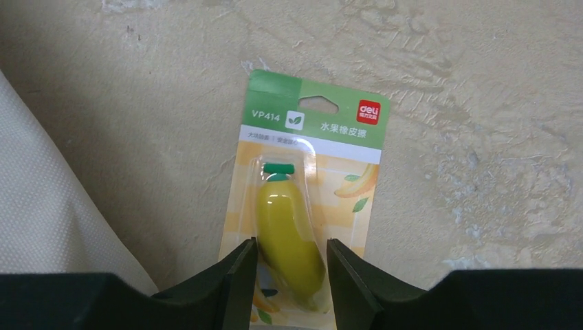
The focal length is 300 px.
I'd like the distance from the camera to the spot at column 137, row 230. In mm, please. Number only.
149
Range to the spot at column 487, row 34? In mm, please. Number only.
169
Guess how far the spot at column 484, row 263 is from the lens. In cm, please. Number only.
17.1
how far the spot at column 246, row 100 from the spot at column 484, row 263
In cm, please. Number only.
16.3
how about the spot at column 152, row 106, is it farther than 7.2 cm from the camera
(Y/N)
Y
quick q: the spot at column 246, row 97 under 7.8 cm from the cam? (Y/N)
N
